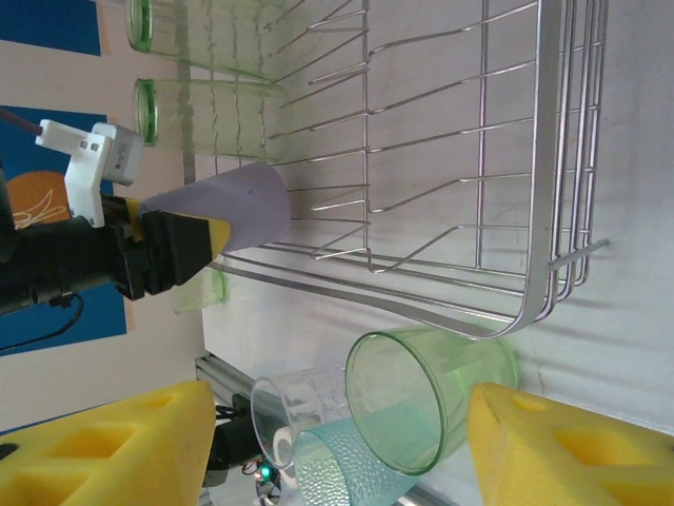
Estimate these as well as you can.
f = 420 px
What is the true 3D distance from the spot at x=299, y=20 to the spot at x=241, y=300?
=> around 397 mm
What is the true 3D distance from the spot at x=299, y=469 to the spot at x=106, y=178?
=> around 272 mm
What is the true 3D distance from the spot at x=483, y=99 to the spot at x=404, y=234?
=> around 119 mm
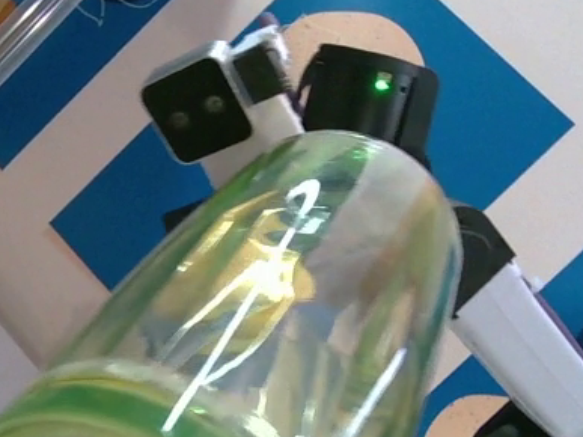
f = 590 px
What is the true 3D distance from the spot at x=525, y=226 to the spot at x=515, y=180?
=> around 64 mm
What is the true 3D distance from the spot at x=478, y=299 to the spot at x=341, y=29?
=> around 578 mm
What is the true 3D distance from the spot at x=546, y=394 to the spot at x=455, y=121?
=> around 485 mm
